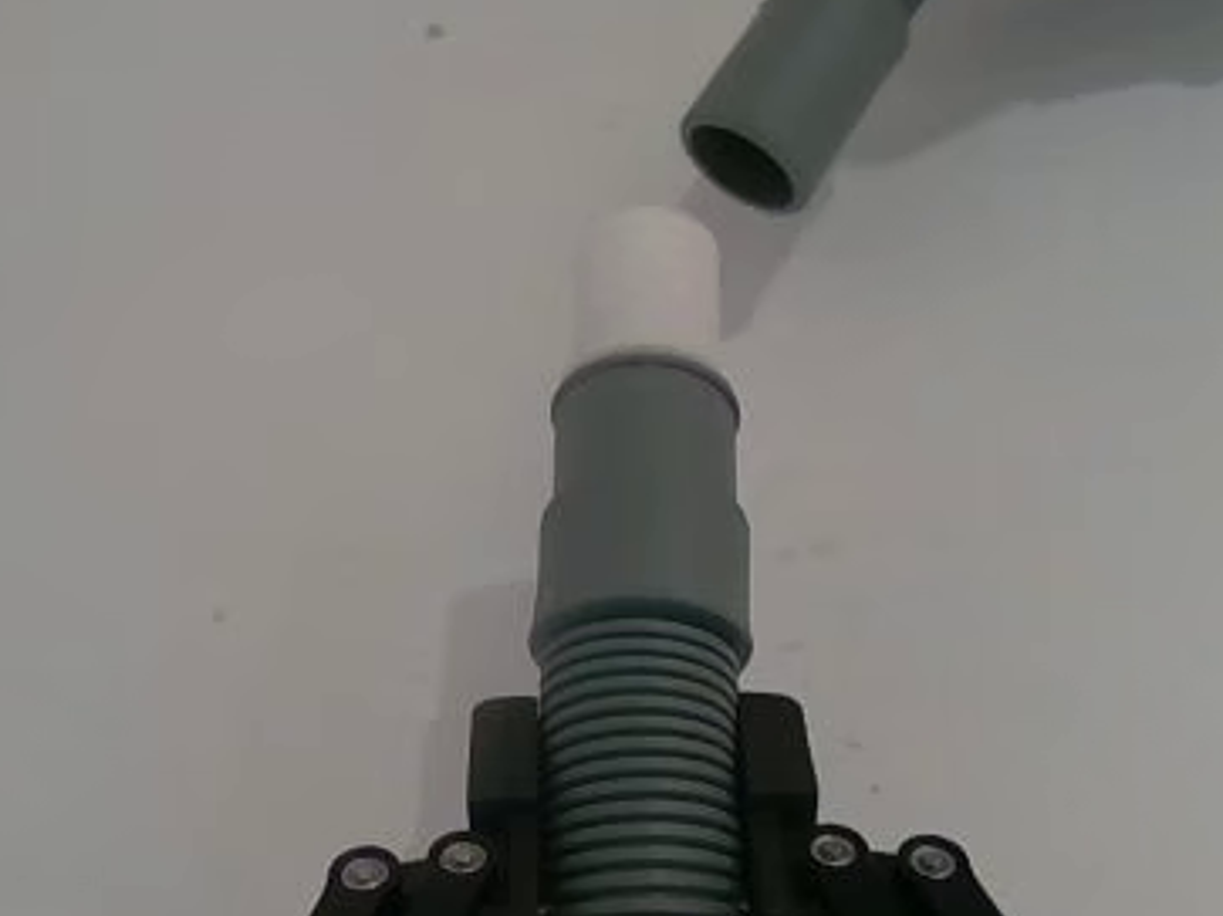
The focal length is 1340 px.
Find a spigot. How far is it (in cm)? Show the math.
Location: (650, 285)
Opposite edges: (579, 287), (717, 287)
Apparent span = 717 - 579 = 138 px
Physical span ~ 1.8 cm
Depth = focal length * physical span / apparent span = 1340 * 1.8 / 138 = 17.5 cm
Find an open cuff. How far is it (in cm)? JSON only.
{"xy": [795, 86], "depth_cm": 22.8}
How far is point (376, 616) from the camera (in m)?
0.235
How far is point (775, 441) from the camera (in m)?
0.245
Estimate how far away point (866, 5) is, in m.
0.234
